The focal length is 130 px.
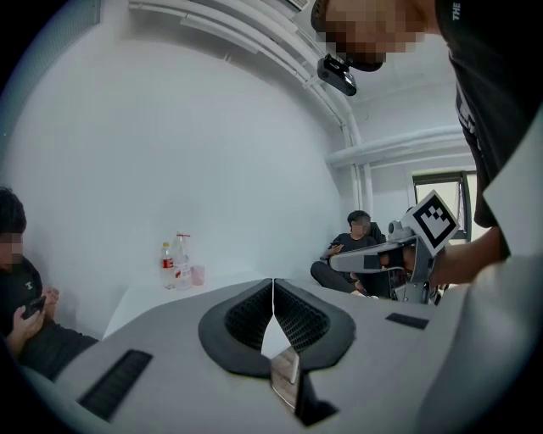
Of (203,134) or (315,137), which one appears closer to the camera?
(203,134)

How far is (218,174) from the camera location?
0.78 m

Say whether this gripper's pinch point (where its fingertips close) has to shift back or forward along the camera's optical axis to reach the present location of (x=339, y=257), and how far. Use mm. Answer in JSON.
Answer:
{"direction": "forward", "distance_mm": 64}

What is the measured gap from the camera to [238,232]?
0.87 metres

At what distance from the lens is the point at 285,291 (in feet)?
0.29

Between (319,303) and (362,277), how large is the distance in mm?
167

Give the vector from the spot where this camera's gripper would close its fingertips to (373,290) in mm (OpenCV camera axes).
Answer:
(157, 66, 49)

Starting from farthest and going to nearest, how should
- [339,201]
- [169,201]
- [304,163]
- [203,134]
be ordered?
1. [339,201]
2. [304,163]
3. [203,134]
4. [169,201]

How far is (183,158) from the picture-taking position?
630 millimetres

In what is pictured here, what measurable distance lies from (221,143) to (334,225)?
1.89 meters

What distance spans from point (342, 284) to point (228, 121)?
1490 millimetres

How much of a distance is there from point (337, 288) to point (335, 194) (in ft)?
5.29

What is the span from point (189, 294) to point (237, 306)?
2.261 feet

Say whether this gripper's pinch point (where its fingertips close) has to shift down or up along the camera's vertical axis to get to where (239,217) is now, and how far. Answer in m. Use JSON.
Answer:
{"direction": "up", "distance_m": 0.050}

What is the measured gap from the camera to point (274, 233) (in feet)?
3.56

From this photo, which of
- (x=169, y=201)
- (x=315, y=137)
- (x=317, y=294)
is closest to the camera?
(x=317, y=294)

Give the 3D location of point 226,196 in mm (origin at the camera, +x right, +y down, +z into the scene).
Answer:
(-304, -137, 813)

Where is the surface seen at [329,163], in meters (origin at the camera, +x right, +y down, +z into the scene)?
(0.927, -0.873, 1.888)

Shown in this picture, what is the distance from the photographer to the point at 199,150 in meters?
0.69

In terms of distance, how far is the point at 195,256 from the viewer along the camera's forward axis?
673mm

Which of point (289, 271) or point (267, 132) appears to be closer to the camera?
point (267, 132)

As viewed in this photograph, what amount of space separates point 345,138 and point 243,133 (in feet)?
6.14

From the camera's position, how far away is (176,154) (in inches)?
23.60

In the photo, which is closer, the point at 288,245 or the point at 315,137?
the point at 288,245

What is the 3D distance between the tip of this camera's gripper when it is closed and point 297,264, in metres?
1.29

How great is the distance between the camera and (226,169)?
0.82m

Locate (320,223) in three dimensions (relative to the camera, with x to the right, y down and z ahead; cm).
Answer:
(62.8, 8.5, 161.9)
